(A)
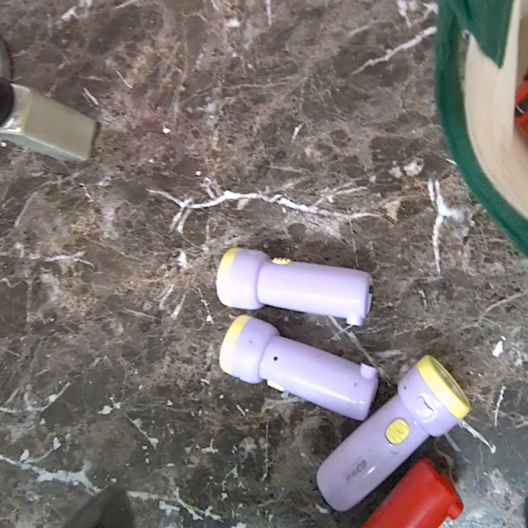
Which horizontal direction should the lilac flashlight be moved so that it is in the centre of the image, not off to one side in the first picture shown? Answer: Left
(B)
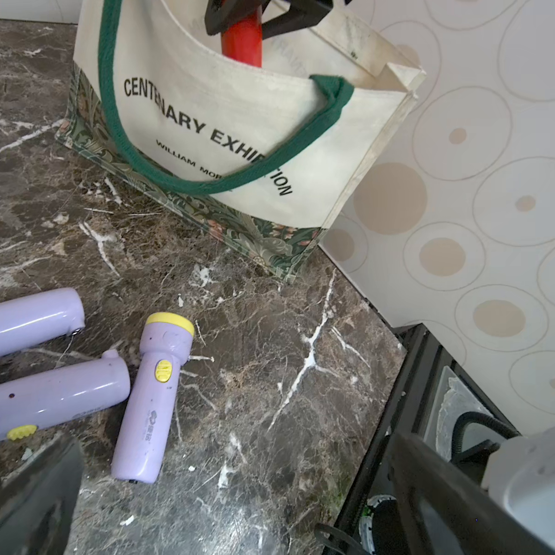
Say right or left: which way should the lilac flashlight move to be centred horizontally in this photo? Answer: Right
